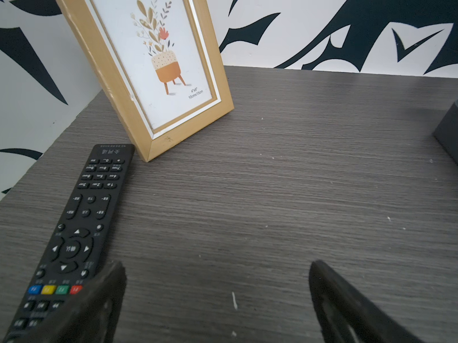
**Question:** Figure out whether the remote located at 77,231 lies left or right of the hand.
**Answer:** For alignment with the remote located at 77,231, the direction of travel is left.

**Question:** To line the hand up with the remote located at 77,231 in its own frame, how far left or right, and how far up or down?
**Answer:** To line the gripper up with the remote located at 77,231 in its own frame, it should move 11.2 cm left and 2.9 cm down.

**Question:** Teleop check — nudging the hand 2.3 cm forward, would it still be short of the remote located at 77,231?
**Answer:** yes

